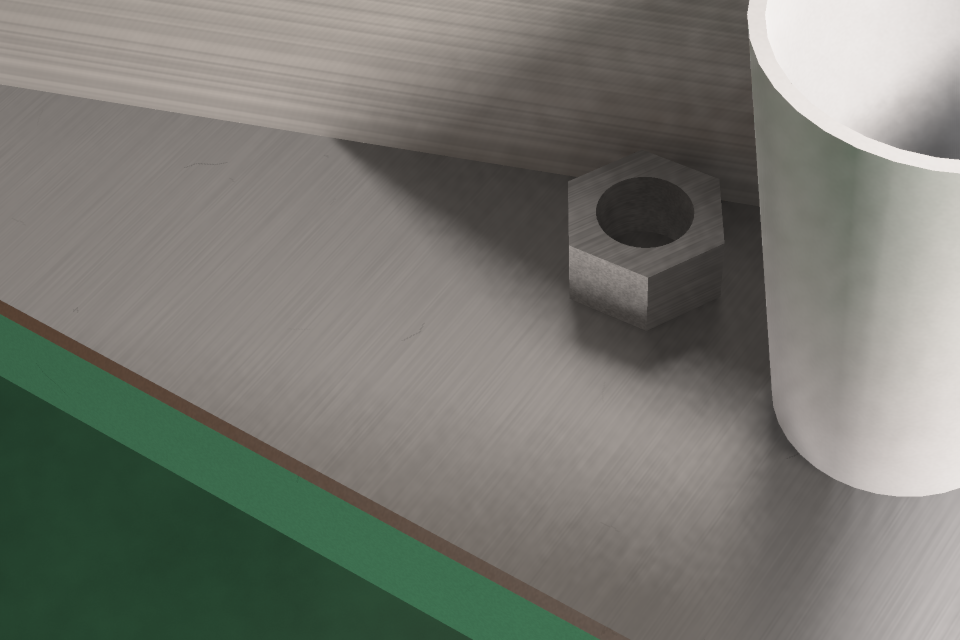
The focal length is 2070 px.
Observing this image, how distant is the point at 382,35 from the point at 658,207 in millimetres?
70

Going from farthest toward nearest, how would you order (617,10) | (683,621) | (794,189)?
(617,10)
(683,621)
(794,189)

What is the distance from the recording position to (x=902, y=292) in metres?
0.35

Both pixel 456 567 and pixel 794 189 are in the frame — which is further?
pixel 456 567

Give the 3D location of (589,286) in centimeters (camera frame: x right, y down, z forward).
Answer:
(2.3, -0.7, 43.4)

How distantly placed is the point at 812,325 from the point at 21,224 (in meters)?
0.19

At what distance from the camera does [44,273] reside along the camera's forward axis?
17.80 inches

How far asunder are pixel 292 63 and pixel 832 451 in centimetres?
15.0

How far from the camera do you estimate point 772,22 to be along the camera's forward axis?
358 millimetres

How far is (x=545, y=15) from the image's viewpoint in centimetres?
43.1

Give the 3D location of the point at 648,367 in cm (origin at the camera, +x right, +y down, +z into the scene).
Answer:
(3.5, 1.0, 42.8)

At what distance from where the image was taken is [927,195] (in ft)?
1.08

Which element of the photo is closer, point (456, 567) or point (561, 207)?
point (456, 567)

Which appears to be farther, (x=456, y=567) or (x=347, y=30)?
(x=347, y=30)

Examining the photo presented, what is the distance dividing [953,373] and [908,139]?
56 millimetres

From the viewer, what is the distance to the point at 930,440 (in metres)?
0.39

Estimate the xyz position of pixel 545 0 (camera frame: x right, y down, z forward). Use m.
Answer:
(0.014, -0.066, 0.428)

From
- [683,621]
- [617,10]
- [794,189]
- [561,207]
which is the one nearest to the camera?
[794,189]

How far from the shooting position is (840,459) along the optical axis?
0.40 meters

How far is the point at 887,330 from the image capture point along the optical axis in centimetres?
36.1

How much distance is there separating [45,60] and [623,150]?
13.7cm

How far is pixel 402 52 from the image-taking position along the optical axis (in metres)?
0.45

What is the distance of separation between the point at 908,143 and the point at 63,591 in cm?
84.6
